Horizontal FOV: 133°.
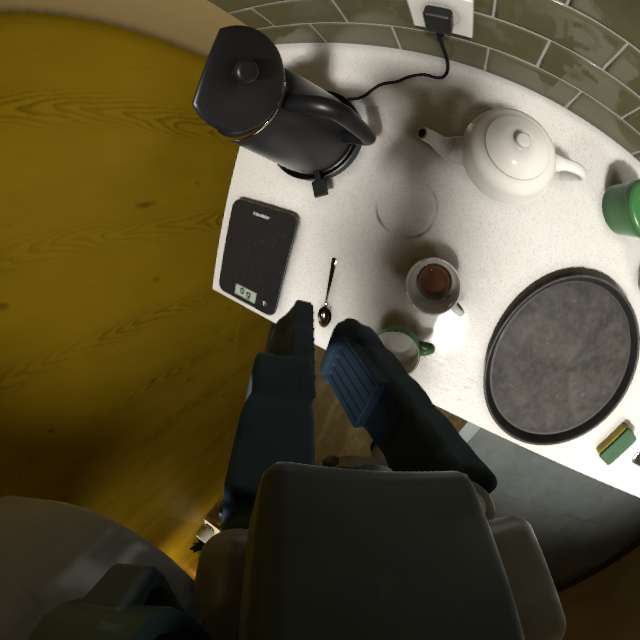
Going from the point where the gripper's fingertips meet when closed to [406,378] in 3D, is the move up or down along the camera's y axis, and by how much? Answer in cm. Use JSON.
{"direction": "down", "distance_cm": 1.9}

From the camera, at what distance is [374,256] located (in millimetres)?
467

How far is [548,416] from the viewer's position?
1.295 feet

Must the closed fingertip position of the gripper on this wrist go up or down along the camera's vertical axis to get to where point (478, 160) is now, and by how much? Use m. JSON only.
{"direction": "up", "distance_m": 0.202}

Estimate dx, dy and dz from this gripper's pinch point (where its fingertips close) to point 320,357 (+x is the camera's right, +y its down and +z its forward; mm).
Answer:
(10, 229, 1560)

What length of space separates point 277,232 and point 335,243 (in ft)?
0.38

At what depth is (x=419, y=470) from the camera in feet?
0.27

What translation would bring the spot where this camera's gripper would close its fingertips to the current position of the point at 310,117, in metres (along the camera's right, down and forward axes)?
(-0.005, -0.265, 0.137)

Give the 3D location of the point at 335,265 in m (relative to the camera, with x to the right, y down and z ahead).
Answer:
(0.029, -0.101, 0.502)

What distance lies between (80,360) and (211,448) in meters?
1.30

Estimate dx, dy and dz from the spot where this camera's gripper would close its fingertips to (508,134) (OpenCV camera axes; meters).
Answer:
(0.225, -0.220, 0.064)

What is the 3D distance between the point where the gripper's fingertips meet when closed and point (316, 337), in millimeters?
423

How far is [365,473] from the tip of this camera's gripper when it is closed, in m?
0.12

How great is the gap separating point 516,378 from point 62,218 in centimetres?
99.5

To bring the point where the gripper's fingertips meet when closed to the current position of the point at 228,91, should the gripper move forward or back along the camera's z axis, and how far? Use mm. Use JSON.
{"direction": "forward", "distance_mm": 27}

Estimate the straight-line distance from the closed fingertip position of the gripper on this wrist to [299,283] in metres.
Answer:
0.41

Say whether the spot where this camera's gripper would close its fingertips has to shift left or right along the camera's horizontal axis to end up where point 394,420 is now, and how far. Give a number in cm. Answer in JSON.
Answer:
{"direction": "right", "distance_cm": 3.5}

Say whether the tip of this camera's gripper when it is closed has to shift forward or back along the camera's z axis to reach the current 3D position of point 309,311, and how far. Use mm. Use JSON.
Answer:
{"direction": "back", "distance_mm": 18}

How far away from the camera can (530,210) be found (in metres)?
0.32

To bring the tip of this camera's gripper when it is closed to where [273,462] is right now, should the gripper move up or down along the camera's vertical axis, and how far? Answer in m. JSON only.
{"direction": "down", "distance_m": 0.027}
